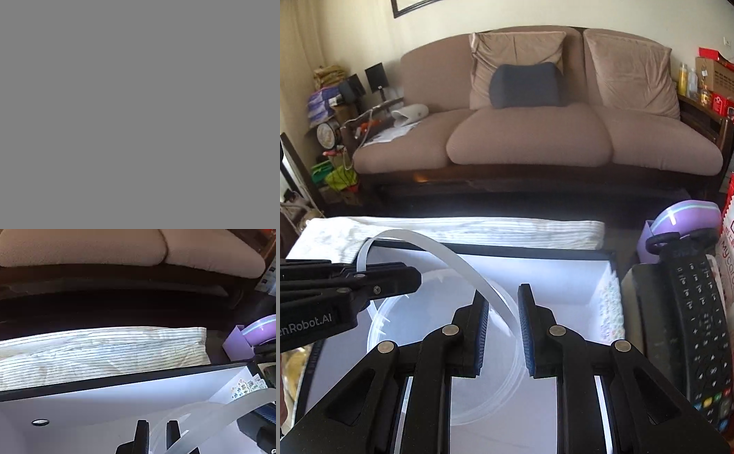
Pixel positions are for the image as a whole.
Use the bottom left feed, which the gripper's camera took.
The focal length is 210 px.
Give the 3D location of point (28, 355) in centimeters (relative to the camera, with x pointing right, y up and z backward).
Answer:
(-15.8, -1.5, -27.3)

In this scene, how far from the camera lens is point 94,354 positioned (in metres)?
0.30

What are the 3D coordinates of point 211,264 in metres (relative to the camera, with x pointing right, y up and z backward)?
(0.320, 0.356, -0.868)

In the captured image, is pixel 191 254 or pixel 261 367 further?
pixel 191 254

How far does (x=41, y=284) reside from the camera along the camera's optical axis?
2.403 feet

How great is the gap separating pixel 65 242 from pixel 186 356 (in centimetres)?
57.7

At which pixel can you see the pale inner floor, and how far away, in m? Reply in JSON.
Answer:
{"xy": [81, 449], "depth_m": 0.211}

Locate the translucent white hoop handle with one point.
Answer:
(213, 428)

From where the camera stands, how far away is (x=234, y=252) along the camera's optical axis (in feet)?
2.91

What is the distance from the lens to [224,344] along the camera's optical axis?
1.315ft

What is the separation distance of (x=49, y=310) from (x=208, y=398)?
785 millimetres

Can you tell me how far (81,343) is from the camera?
0.30 metres

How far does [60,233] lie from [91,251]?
0.13 meters

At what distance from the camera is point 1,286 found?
0.67 meters

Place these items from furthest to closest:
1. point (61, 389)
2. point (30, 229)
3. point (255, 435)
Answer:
point (30, 229) > point (61, 389) > point (255, 435)

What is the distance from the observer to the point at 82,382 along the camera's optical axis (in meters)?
0.17

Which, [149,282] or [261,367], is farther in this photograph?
[149,282]

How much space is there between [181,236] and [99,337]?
0.70 meters

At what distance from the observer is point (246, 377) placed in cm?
23.2
